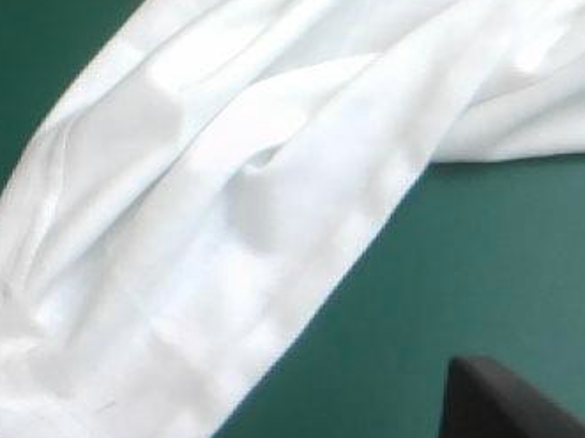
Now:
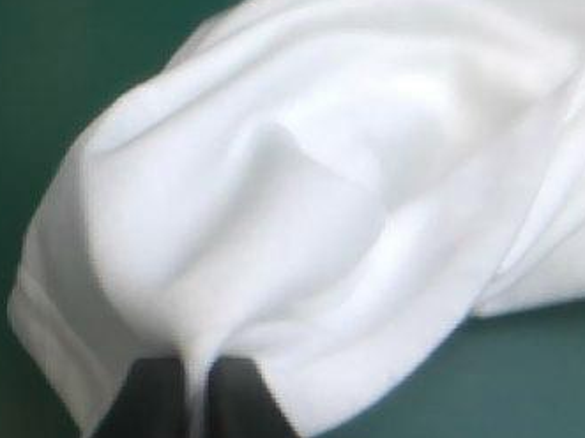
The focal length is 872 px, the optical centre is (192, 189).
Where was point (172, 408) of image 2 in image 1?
on the gripper
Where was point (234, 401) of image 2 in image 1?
on the gripper
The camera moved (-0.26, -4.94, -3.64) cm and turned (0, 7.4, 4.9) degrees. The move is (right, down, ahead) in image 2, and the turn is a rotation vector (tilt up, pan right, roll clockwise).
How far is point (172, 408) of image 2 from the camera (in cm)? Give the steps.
Match in image 1: it moves with the camera, so can't triangulate
Depth: about 10.0 cm
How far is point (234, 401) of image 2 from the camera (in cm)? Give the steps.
Match in image 1: it moves with the camera, so can't triangulate
Depth: about 10.0 cm
